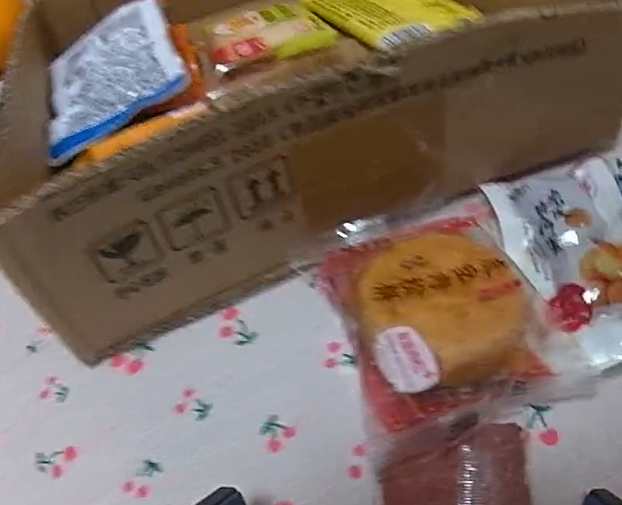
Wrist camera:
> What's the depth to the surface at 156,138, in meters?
0.160 m
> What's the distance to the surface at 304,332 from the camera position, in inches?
8.0 in
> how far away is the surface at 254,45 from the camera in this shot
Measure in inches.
10.7 in
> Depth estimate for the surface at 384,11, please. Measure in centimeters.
29.7 cm
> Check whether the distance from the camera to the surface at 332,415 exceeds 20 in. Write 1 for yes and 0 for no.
0
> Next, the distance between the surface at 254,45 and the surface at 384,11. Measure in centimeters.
7.7 cm
